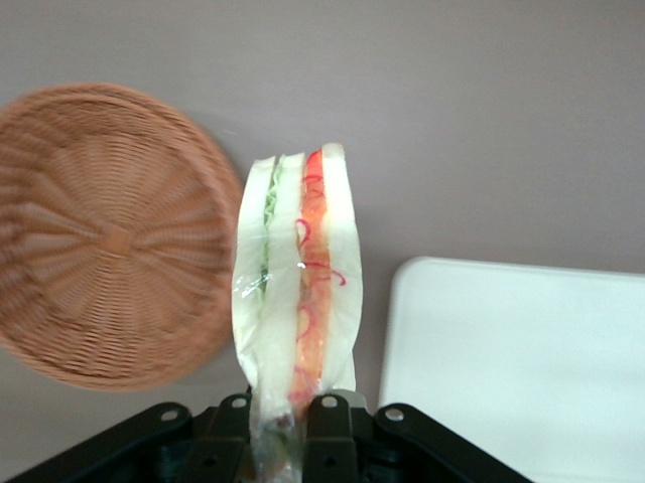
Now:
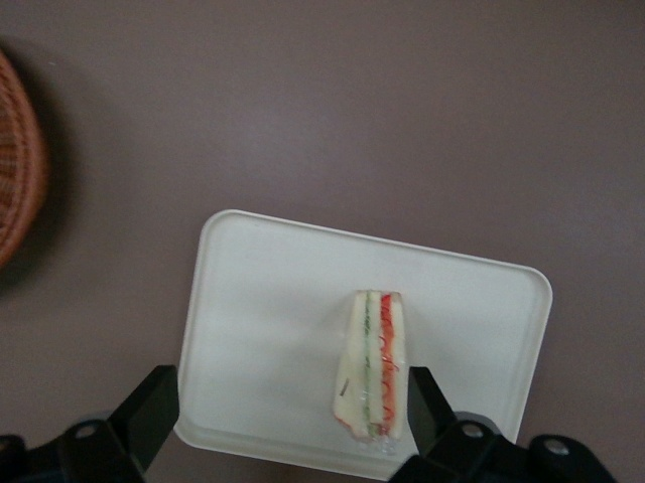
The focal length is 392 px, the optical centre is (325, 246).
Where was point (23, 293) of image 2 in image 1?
[223, 355]
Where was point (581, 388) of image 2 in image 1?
out of view
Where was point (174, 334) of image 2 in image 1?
[370, 379]
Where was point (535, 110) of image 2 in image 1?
out of view
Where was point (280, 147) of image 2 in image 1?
[465, 190]
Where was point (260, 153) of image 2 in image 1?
[445, 198]
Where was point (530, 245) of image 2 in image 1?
out of view
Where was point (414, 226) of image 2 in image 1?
[601, 254]
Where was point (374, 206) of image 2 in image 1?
[560, 239]
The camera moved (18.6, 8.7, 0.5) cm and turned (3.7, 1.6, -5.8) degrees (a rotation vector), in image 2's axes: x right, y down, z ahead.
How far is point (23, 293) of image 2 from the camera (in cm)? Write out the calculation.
Same point in image 1: (223, 355)
Lens distortion: small
Without the rotation = (223, 355) rotated by (-3.7, -1.6, 5.8) degrees = (197, 372)
Parallax in x = 197 - 23 = 174 px
Pixels from centre = 197 - 325 = -128 px
Depth = (focal length · move right - pixels from centre · move ahead) / parallax = (392 · 18.6 - (-128) · 0.5) / 174 = (7291.2 - (-64)) / 174 = 7355.2 / 174 = 42.3 cm
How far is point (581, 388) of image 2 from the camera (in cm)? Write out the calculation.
Same point in image 1: out of view, so can't triangulate
Estimated depth ≈ 43.4 cm
